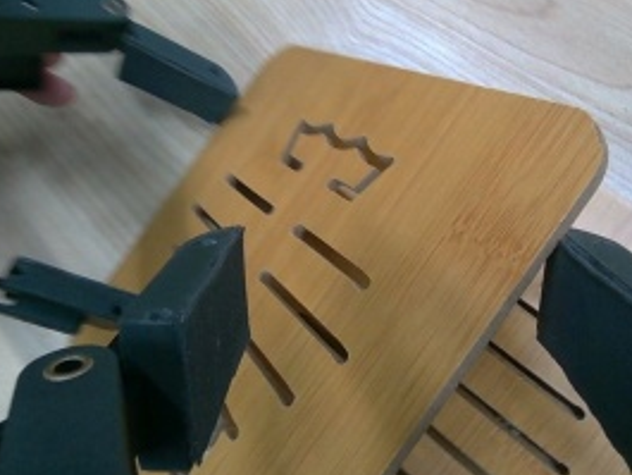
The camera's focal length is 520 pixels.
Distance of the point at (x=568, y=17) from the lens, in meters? About 0.167 meters
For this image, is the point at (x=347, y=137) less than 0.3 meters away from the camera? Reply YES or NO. YES
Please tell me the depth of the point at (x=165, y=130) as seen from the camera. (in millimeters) About 212 millimeters
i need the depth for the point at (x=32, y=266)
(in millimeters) About 142 millimeters
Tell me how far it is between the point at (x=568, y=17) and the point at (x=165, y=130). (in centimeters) About 15.4 centimeters
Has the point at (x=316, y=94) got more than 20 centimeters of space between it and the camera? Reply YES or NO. NO
